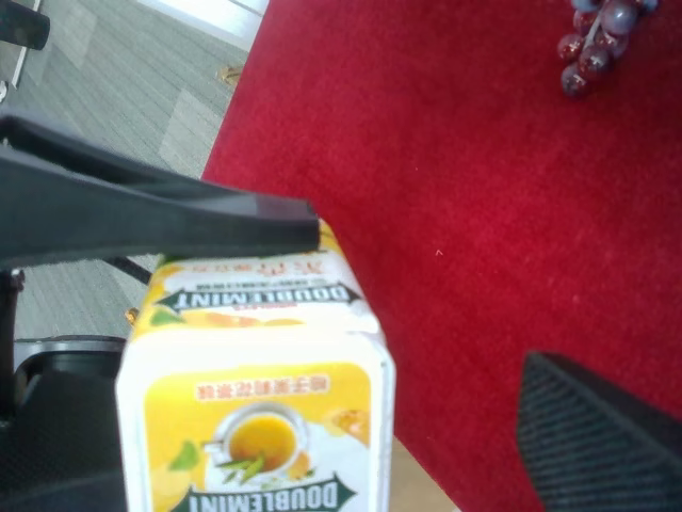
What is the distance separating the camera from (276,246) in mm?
131

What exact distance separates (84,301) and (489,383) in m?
2.33

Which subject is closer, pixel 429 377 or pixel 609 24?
pixel 609 24

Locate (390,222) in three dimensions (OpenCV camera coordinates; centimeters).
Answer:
(3.1, -3.4, 47.5)

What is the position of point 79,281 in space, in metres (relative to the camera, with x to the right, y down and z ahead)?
(-1.034, 0.044, 2.539)

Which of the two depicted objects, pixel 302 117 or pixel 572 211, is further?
pixel 302 117

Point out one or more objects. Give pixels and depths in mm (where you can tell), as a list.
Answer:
- carton (257, 416)
- grey floor (106, 97): 2555 mm

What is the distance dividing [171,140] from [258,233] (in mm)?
2106

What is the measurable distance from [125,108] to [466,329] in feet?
7.43

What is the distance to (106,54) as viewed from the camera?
261.2cm

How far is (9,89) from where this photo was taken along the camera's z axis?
3.46 metres

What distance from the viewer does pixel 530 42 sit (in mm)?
403

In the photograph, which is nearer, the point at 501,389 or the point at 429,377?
the point at 501,389

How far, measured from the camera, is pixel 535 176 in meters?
0.39

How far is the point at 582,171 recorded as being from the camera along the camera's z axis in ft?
1.21

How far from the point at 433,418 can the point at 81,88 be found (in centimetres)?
275.1

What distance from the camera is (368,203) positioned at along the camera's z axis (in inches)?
19.55

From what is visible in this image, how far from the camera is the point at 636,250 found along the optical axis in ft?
1.12
